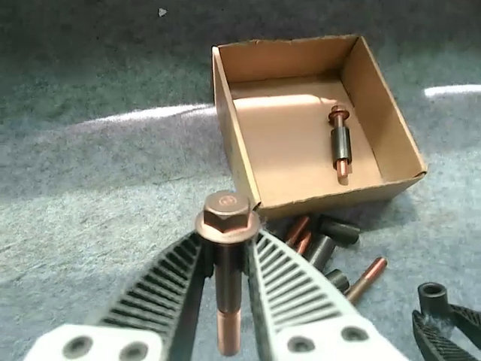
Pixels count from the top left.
Q1. How far is the cardboard box near x=278, y=88 from where the picture was taken?
A1. Close to 35.9 cm.

Q2. Would you say the cardboard box near x=278, y=88 is wider than 10 cm? True or false?
A2. true

Q3. Between the copper bolt near x=374, y=270 and the cardboard box near x=278, y=88, how far is it?
A3. ~20.1 cm

